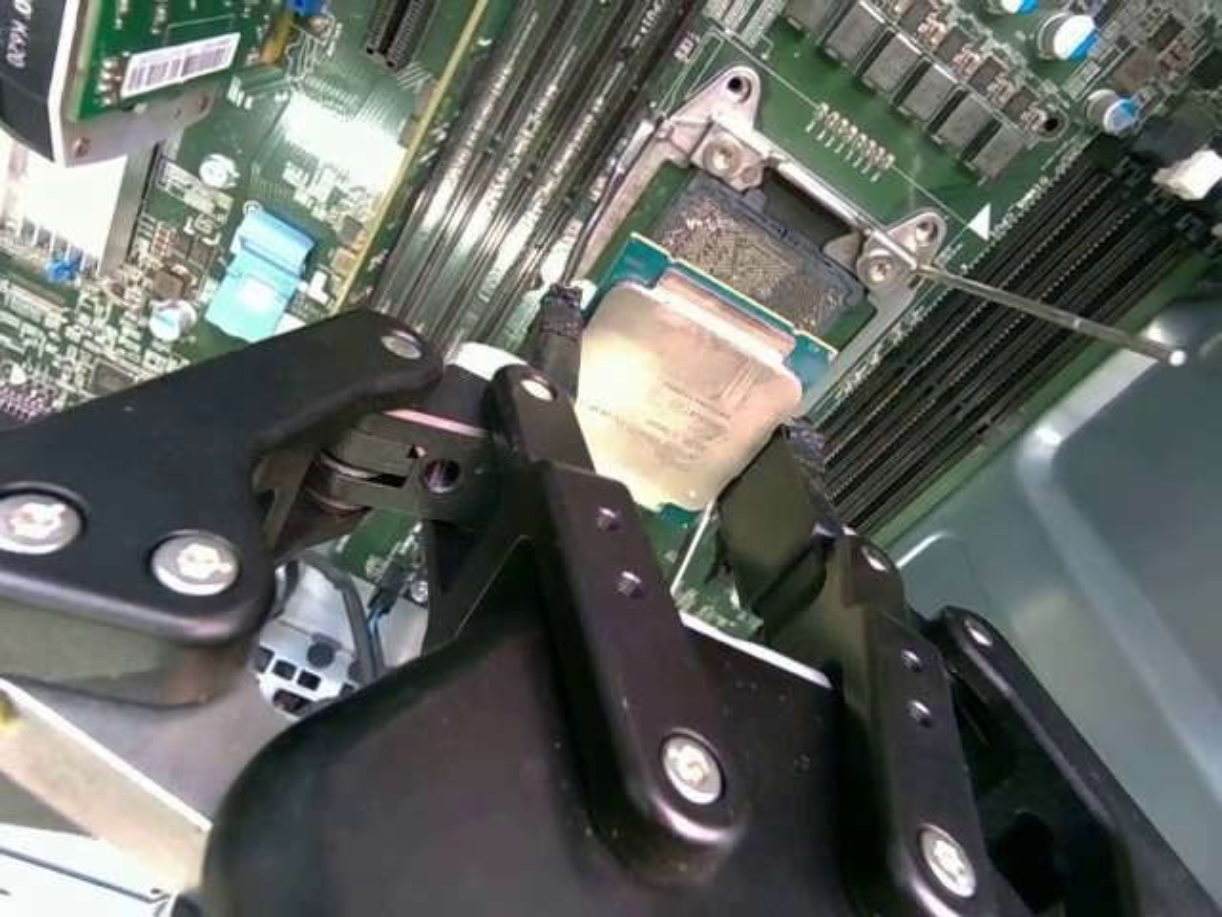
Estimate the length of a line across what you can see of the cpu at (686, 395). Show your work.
True span ≈ 4.2 cm
Edge pixels: (582, 335), (765, 442)
Apparent span = √((765 − 582)² + (442 − 335)²) = 212 px
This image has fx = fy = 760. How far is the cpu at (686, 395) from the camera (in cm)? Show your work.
Distance from the camera = focal length × true span / apparent span = 760 × 4.2 / 212 = 15.1 cm
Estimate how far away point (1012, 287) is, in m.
0.182
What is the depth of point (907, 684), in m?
0.088
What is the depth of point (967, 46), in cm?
15.5
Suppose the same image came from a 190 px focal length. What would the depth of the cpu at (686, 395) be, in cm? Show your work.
Distance from the camera = focal length × true span / apparent span = 190 × 4.2 / 212 = 3.8 cm
